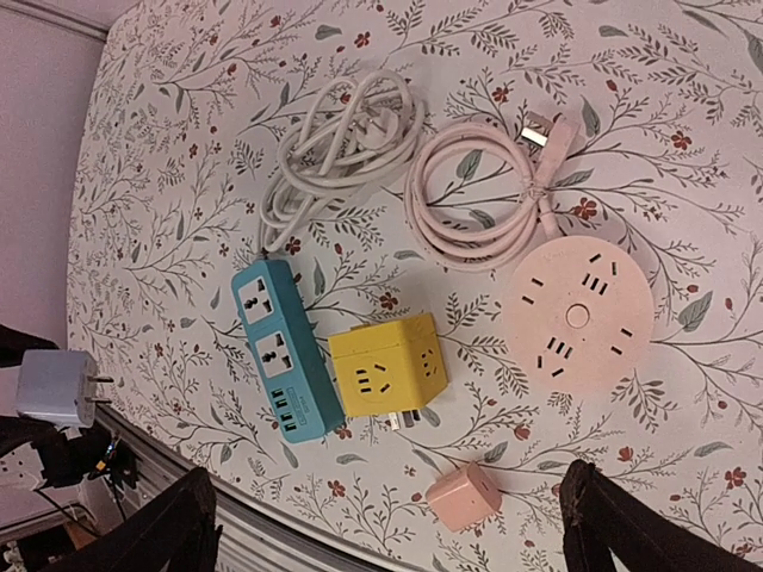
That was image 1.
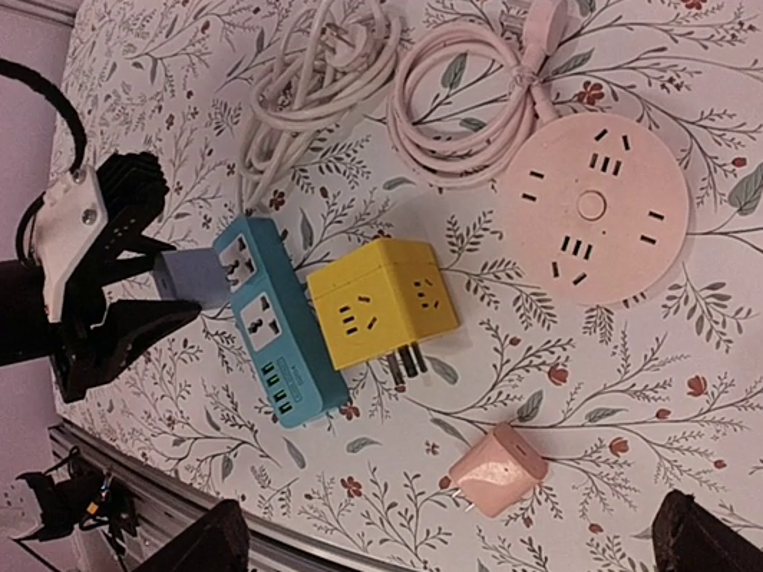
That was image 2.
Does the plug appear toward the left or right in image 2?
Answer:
right
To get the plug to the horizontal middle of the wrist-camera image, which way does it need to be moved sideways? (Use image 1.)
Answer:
right
